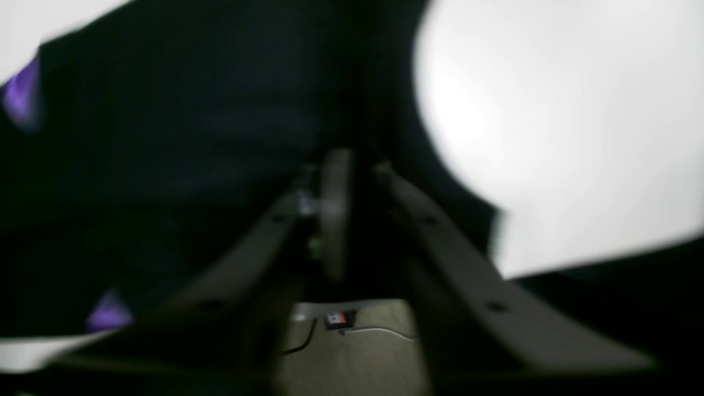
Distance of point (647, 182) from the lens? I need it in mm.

163 mm.

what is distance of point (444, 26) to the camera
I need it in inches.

6.1 in.

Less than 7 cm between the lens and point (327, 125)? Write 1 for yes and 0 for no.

0

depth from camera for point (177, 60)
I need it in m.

0.157 m.

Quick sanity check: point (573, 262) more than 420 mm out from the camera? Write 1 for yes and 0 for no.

0

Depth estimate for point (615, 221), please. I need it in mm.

170 mm.

